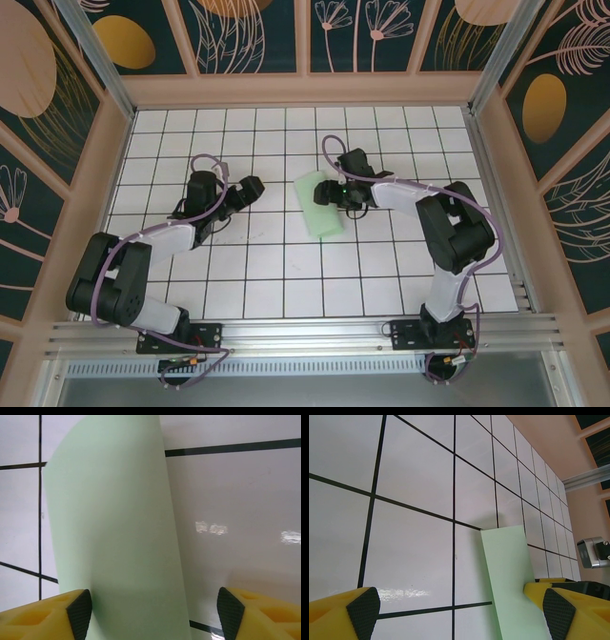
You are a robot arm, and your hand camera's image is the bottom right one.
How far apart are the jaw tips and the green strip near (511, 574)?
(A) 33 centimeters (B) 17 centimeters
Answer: B
